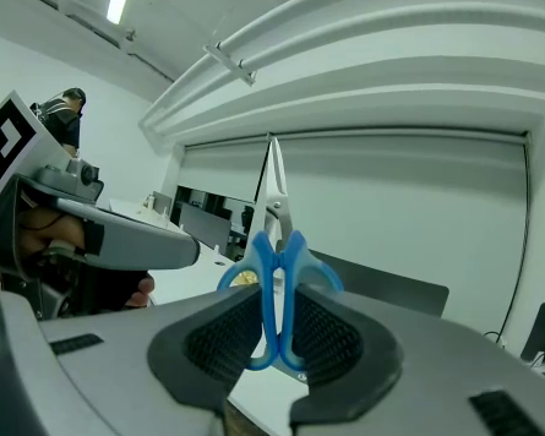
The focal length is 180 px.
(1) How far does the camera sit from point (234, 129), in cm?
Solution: 161.3 cm
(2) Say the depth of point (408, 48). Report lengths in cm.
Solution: 57.4 cm
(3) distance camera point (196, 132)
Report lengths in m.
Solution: 2.082 m
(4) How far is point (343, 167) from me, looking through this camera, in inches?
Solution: 43.3 in
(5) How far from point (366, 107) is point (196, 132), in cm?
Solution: 199.2 cm
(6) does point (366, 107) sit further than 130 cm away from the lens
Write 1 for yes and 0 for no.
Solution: 0
